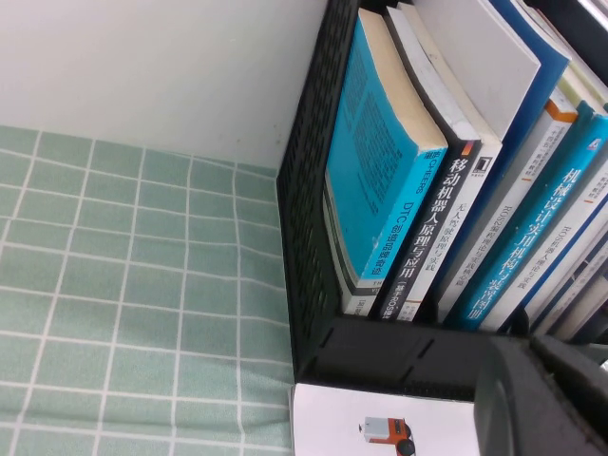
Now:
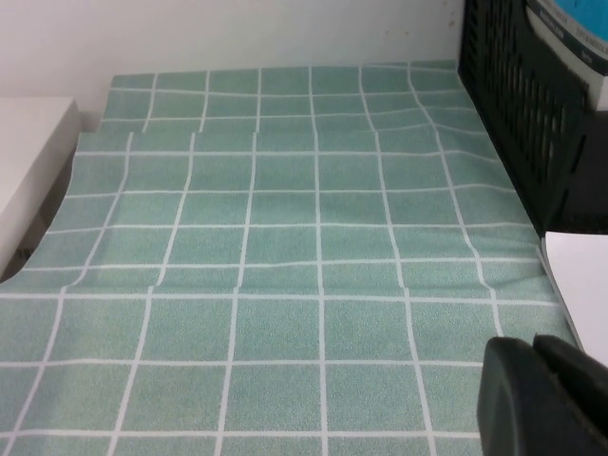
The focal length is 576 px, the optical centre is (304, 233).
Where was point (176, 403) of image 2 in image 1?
out of view
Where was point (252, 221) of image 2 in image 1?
[50, 333]
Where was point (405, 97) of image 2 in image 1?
[225, 201]
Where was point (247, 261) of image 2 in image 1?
[37, 381]
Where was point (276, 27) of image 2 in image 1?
[117, 108]
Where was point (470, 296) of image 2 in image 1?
[226, 439]
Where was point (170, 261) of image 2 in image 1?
out of view
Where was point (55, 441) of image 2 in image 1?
out of view
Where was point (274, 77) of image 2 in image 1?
[106, 152]
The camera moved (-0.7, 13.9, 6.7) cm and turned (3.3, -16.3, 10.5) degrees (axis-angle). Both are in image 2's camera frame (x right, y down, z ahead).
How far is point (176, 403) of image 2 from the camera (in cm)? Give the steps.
In image 1: out of view, so can't triangulate
Estimated depth ≈ 30.7 cm
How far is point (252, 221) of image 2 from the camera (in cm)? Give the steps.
In image 1: (50, 333)
Lens distortion: small
Without the rotation = (50, 333) rotated by (-3.3, 16.3, -10.5) degrees = (249, 387)
Parallax in y = 387 − 221 = 166 px
Pixels from centre = 387 − 233 = 154 px
Depth = (focal length × move down − pixels from centre × move ahead) / parallax = (576 × 13.9 − 154 × 6.7) / 166 = (8006.4 − 1031.8) / 166 = 6974.6 / 166 = 42.0 cm
